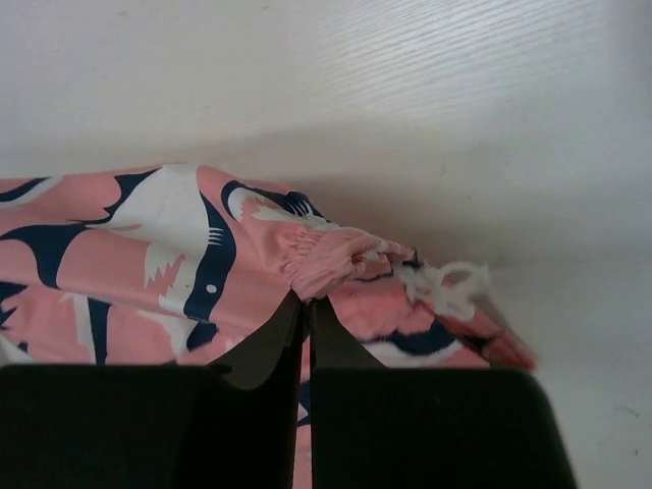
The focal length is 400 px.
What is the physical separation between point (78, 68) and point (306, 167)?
24.4 centimetres

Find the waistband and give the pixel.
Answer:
(336, 255)

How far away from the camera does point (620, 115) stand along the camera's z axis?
230mm

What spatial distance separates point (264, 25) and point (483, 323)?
0.263 m

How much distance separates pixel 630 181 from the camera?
239mm

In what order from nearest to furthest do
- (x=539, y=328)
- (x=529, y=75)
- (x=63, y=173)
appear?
(x=529, y=75)
(x=539, y=328)
(x=63, y=173)

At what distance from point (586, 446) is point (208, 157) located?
38.2cm

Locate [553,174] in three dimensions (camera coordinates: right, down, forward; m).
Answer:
(0.143, -0.049, 0.253)

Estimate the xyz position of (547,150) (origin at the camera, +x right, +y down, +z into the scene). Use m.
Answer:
(0.138, -0.064, 0.249)

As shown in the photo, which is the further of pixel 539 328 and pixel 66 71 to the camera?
pixel 66 71

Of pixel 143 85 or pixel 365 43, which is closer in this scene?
pixel 365 43

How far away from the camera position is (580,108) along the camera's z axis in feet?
0.774

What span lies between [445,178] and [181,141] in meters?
0.227

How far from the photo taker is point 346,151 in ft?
0.976

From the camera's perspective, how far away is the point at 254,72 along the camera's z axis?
303 mm

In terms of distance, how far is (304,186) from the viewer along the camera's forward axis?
32.0cm

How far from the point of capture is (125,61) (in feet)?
1.127

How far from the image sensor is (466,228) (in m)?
0.284
